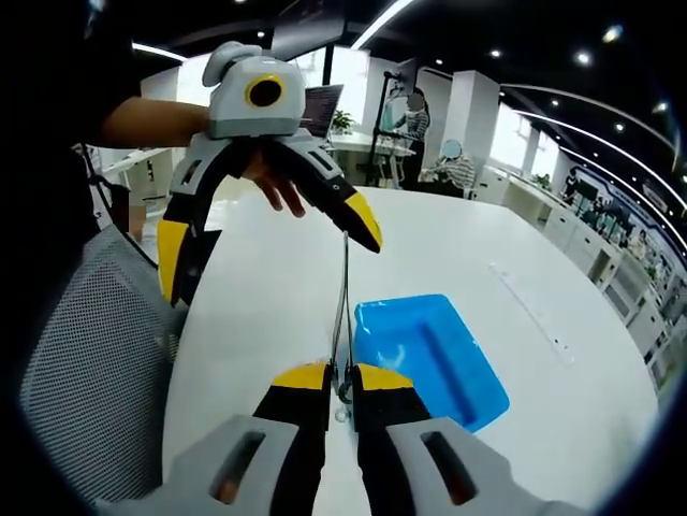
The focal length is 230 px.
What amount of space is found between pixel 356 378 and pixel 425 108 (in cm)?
245.9

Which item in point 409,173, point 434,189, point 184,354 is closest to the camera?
point 184,354

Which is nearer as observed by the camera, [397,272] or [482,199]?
[397,272]

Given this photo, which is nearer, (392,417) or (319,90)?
(392,417)

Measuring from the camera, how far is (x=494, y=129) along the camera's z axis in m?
3.187

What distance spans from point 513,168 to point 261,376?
5.979 meters

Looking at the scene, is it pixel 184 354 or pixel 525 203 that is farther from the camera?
pixel 525 203

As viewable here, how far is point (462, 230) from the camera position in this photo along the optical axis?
0.576m

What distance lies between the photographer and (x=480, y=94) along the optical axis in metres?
2.695

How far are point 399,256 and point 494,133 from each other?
4.802 metres

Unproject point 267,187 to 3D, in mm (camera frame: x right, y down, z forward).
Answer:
(-82, -79, 220)

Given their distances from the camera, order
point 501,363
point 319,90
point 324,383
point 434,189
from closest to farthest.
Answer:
point 324,383 < point 501,363 < point 319,90 < point 434,189

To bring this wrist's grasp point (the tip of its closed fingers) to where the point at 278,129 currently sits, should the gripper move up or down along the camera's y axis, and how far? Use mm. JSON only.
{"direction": "up", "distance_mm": 170}

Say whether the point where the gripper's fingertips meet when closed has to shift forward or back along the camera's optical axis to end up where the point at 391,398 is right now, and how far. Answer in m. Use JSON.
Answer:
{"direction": "back", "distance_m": 0.053}

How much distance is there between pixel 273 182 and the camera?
212mm

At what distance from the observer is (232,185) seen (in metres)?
2.709

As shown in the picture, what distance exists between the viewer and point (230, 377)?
0.643 feet

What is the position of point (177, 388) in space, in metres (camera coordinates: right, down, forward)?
(-0.180, 0.135, 0.165)

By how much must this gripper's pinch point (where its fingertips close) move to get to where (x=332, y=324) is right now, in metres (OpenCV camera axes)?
(-0.021, 0.016, 0.154)

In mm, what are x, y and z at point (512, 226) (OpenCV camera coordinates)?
(660, -145, 710)

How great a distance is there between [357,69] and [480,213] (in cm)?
407.8

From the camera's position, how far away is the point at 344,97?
3.297 meters

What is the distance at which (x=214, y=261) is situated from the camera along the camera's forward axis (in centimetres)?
34.4

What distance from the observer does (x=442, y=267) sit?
16.28 inches

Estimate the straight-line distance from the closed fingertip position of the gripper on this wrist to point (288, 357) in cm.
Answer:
13.2

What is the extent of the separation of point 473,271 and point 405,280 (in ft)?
0.571

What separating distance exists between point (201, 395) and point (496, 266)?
58.8 centimetres
